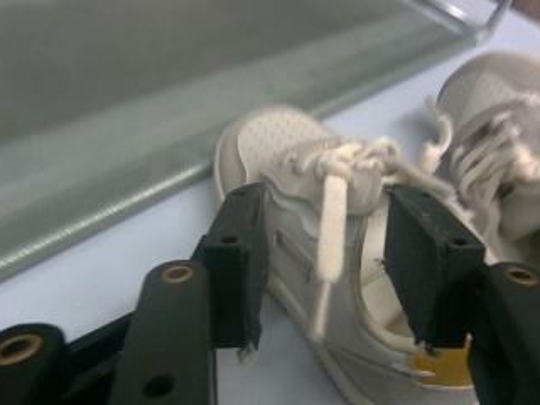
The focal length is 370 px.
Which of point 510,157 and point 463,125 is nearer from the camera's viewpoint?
point 510,157

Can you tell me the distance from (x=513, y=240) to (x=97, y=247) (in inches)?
8.21

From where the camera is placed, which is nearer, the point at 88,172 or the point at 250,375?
the point at 250,375

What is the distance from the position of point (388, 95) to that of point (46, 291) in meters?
0.25

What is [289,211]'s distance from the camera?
0.13m

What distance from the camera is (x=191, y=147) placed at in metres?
0.21

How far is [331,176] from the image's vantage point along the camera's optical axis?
0.12 meters

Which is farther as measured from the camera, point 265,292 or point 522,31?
point 522,31

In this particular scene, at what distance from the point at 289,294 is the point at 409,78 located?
0.765 ft

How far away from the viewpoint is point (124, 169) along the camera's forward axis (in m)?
0.20

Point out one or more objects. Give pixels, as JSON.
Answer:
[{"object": "loose lace", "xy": [324, 253]}]

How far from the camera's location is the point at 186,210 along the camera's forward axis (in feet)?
0.63

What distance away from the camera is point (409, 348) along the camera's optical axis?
0.10 metres

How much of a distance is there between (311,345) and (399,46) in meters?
0.27

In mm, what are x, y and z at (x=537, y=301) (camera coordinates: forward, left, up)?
(59, -46, -17)

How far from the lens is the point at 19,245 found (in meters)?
0.17

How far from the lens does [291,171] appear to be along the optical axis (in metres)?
0.13

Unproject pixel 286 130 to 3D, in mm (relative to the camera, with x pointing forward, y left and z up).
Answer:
(178, -8, 35)
